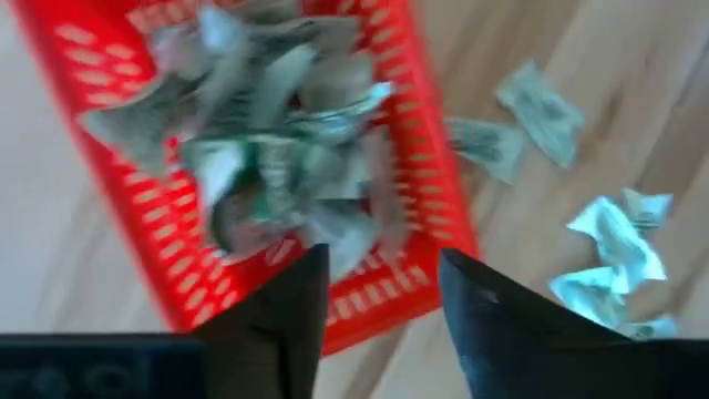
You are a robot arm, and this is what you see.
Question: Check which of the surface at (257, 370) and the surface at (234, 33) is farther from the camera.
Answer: The surface at (234, 33)

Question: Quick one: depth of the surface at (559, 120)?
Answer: Roughly 19.9 cm

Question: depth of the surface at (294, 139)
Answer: Roughly 13.4 cm

